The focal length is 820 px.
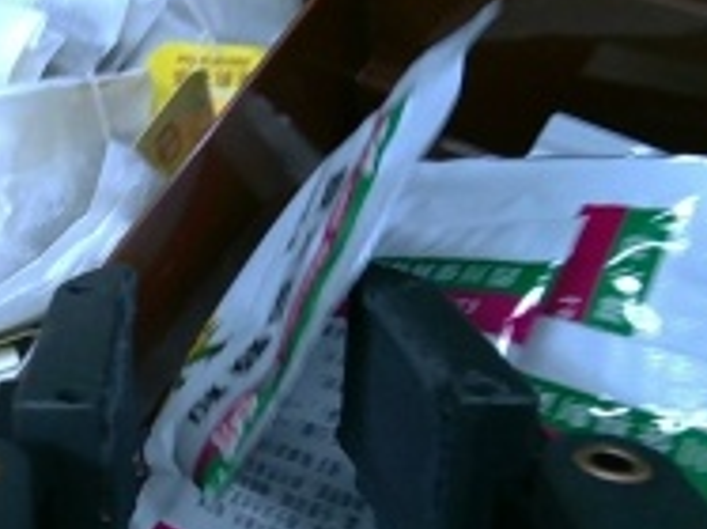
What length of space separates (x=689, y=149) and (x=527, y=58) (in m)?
0.031

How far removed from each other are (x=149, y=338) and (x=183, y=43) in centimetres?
5.7

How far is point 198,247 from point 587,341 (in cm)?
6.5

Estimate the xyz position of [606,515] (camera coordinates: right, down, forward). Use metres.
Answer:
(0.018, 0.019, 0.067)

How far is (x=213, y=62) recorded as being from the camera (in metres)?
0.150

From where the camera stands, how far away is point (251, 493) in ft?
0.410

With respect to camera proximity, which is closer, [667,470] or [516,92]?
[667,470]

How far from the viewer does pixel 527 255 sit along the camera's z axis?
136 millimetres

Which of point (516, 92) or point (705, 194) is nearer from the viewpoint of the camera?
point (705, 194)

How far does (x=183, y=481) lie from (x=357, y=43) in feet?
0.302

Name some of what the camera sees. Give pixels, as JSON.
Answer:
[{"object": "white sachet", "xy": [330, 232]}]

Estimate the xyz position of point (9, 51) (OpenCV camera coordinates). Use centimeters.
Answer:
(-6.5, -4.1, 14.7)

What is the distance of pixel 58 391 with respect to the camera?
0.070m

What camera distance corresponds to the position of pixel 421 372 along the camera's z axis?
0.259 feet

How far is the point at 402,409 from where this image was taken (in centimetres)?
8.3

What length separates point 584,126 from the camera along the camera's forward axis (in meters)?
0.155

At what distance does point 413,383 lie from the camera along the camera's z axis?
0.264ft

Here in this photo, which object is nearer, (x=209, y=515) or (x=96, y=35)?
(x=209, y=515)
